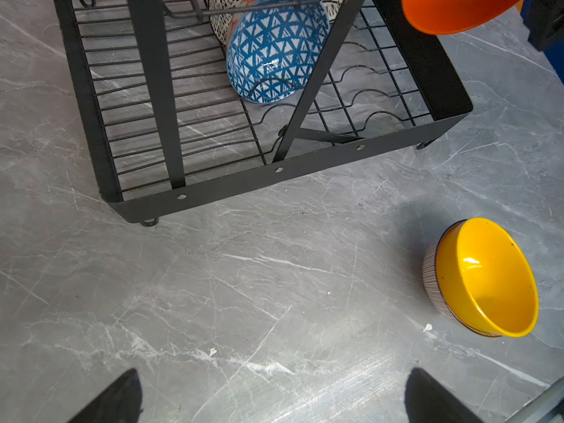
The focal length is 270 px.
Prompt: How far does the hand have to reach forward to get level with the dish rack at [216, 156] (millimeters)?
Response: Approx. 259 mm.

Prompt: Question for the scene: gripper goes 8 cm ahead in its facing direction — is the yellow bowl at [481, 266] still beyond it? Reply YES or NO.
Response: YES.

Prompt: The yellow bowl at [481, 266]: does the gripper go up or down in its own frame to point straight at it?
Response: Move down.

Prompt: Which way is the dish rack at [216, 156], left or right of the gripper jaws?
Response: Left for the dish rack at [216, 156].

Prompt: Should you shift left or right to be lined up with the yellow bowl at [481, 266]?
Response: My answer: right.

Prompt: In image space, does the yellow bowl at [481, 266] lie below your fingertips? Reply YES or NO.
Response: NO.

